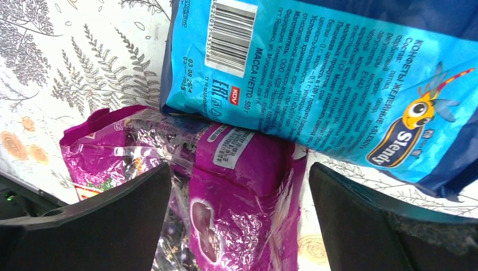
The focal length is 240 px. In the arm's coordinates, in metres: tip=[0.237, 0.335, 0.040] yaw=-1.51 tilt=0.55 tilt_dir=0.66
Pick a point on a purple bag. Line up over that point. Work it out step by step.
Purple bag: pixel (238, 167)
Spot straight below the gripper: (240, 168)
Error right in the image: about 0.007 m
Error up in the image: about 0.015 m
Image right, in the arm's axes = (cos(yaw), sin(yaw)) = (cos(-1.51), sin(-1.51)) = (0.061, -0.998)
Image up, in the arm's axes = (-sin(yaw), cos(yaw)) = (0.998, 0.061)
Move = error right * image right + error up * image up = 0.007 * (0.061, -0.998) + 0.015 * (0.998, 0.061) = (0.015, -0.006) m
New position = tip + move = (0.237, 0.335) + (0.015, -0.006) = (0.252, 0.329) m
Distance to move = sqrt(0.015^2 + (-0.006)^2) = 0.016 m
Lined up before the move (within 0.02 m)? 0.016 < 0.02, so yes
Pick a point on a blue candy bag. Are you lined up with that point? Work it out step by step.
Blue candy bag: pixel (342, 75)
Spot straight below the gripper: (240, 168)
Error right in the image: about 0.050 m
Error up in the image: about 0.059 m
Image right, in the arm's axes = (cos(yaw), sin(yaw)) = (cos(-1.51), sin(-1.51)) = (0.061, -0.998)
Image up, in the arm's axes = (-sin(yaw), cos(yaw)) = (0.998, 0.061)
Move = error right * image right + error up * image up = 0.050 * (0.061, -0.998) + 0.059 * (0.998, 0.061) = (0.062, -0.046) m
New position = tip + move = (0.237, 0.335) + (0.062, -0.046) = (0.299, 0.289) m
Distance to move = sqrt(0.062^2 + (-0.046)^2) = 0.077 m
Lined up (within 0.02 m)? 0.077 >= 0.02, so no
